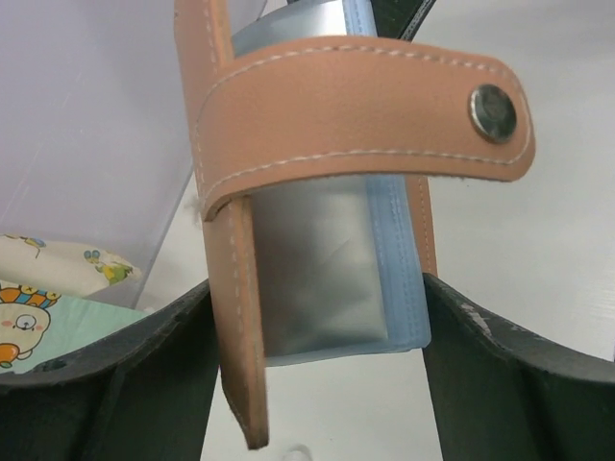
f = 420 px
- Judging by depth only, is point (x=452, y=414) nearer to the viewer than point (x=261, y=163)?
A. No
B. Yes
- A
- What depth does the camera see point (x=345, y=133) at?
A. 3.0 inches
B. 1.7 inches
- A
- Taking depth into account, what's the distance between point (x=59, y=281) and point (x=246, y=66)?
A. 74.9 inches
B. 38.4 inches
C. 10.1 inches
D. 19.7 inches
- D
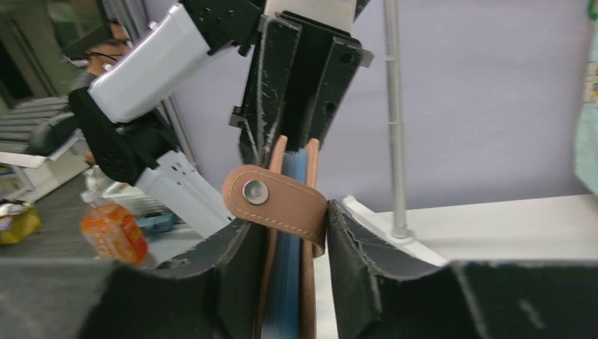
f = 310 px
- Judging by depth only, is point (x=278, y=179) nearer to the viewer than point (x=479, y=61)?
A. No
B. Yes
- B
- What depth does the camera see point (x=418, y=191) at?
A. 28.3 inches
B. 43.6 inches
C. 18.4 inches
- A
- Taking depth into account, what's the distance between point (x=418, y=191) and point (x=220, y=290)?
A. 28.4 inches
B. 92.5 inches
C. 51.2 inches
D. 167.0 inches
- A
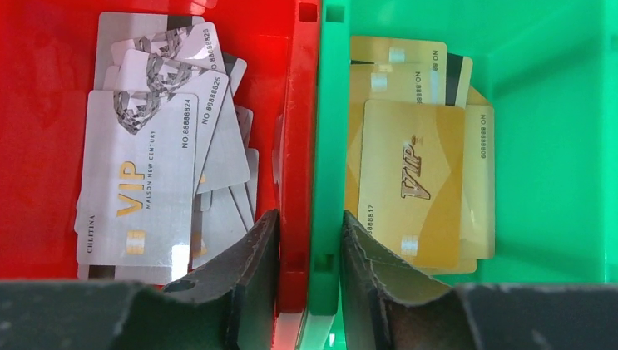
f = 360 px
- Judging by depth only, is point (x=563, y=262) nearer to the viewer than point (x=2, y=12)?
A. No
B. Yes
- A
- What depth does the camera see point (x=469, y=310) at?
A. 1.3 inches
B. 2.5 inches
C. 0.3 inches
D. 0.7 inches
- A
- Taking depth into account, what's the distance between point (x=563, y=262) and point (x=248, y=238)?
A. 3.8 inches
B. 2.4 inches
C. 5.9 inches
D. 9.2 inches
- C
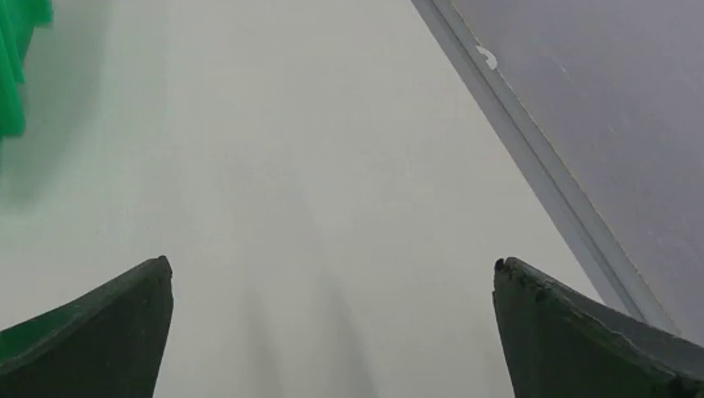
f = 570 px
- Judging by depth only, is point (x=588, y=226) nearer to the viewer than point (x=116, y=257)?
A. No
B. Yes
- A
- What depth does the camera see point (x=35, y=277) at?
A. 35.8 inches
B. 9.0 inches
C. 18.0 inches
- B
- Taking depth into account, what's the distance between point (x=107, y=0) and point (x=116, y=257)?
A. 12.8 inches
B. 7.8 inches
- B
